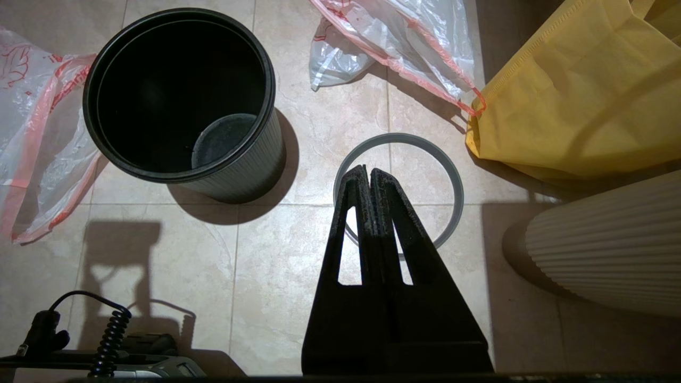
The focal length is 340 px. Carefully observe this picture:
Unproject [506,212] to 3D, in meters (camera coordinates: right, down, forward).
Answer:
(0.333, 0.040, 0.684)

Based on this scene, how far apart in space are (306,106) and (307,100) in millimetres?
14

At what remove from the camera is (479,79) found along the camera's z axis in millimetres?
739

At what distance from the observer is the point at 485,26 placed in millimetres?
764

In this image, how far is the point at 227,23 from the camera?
474 mm

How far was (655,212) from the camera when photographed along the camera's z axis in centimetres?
34.7

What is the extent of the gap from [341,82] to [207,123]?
0.30m

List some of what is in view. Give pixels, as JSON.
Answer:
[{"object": "hoop", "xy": [451, 175]}]

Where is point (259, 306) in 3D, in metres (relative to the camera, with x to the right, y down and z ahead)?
(-0.154, 0.215, 0.643)

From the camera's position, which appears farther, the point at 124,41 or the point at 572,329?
the point at 572,329

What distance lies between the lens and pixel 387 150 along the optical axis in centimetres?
71.1

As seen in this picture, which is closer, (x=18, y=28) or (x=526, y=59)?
(x=526, y=59)

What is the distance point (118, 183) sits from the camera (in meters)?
0.71

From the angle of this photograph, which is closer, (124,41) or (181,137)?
(124,41)

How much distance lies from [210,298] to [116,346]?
251mm

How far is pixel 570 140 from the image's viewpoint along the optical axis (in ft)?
1.68

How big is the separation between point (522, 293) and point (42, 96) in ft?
3.16

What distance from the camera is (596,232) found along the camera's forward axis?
0.43m
